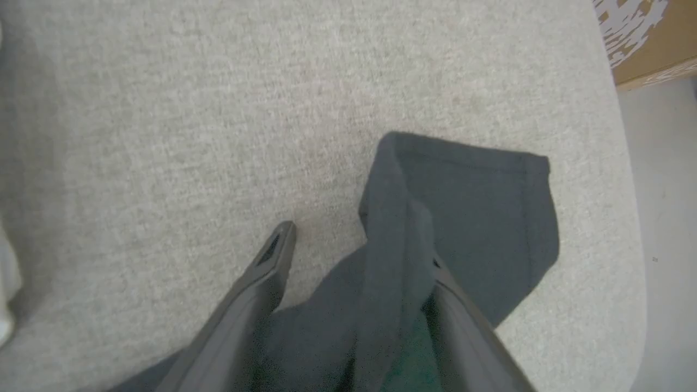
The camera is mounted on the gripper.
pixel (333, 77) z-depth: 10.6 centimeters.
closer to camera (pixel (276, 175) vs pixel (637, 315)): Pixel (276, 175).
pixel (345, 126) distance to camera: 10.5 centimeters.
pixel (602, 334) depth value: 14.6 centimeters.
viewer distance to pixel (451, 149): 11.6 centimeters.
pixel (62, 301) depth (from camera): 8.1 centimeters.
d(pixel (602, 334), pixel (637, 315)): 3.6 centimeters.
